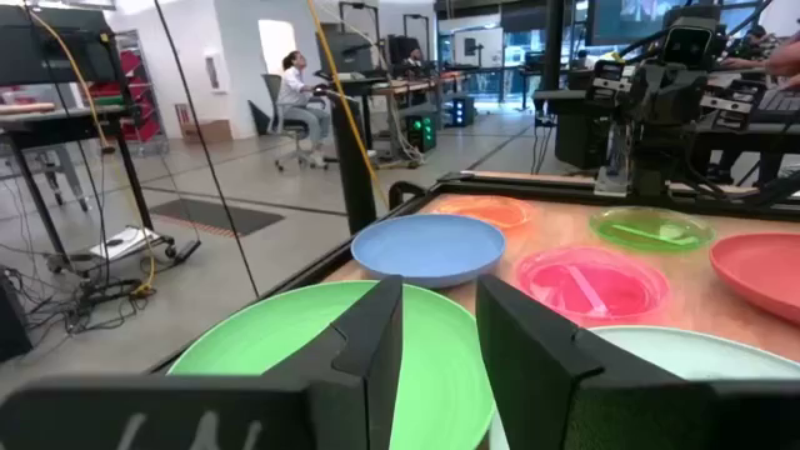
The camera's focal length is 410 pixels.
The light green plate at (445, 401) appears at a camera distance of 31.6 centimetres.
In its own frame, the gripper should go toward the light green plate at (445, 401) by 2.2 centimetres right and 17.9 centimetres down.
